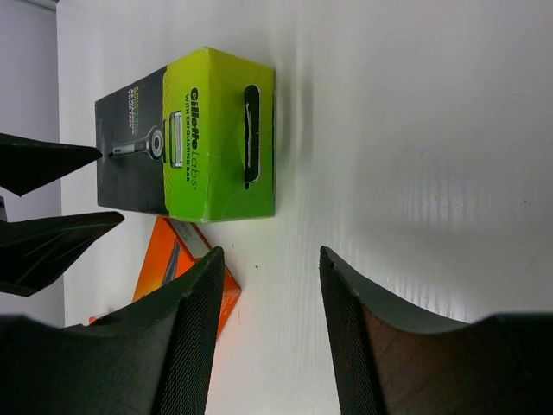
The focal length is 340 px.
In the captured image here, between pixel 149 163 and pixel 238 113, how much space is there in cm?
7.9

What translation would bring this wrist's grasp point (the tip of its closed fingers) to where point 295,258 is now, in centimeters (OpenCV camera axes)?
(1.5, 1.1, 6.2)

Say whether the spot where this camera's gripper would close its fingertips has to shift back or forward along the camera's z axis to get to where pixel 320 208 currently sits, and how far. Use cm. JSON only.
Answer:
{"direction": "forward", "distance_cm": 4.8}

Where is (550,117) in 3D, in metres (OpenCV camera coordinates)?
(0.100, -0.033, 0.121)

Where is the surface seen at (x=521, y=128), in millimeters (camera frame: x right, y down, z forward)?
(94, -31, 128)

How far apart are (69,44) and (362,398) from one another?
26.17 inches

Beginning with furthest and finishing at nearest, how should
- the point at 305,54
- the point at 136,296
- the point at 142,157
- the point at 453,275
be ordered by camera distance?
the point at 136,296, the point at 142,157, the point at 305,54, the point at 453,275

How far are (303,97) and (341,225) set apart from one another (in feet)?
0.262

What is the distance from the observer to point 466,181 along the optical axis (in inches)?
5.58

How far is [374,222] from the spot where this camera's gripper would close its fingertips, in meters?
0.059

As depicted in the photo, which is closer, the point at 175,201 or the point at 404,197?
the point at 404,197

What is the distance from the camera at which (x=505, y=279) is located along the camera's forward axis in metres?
0.133

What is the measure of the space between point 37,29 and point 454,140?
0.763 metres

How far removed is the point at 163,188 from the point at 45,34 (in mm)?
626

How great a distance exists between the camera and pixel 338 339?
0.352ft

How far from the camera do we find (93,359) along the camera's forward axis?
0.047 m

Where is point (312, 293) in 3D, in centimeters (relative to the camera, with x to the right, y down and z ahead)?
(2.2, 5.1, 20.3)

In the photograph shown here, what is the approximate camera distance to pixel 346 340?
0.308 feet

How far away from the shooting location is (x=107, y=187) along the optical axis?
0.292m

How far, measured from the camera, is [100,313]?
48.2 cm

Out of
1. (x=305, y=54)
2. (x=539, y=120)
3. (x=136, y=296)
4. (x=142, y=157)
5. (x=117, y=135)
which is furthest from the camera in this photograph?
(x=136, y=296)

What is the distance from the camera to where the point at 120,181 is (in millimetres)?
270

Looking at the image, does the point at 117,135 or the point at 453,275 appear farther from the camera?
the point at 117,135

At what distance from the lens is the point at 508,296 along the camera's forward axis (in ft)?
0.434

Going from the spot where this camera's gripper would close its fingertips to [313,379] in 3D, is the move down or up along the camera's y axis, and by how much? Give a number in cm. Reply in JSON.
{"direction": "down", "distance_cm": 8.4}

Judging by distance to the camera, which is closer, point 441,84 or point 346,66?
point 441,84

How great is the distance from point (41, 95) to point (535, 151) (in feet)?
2.500
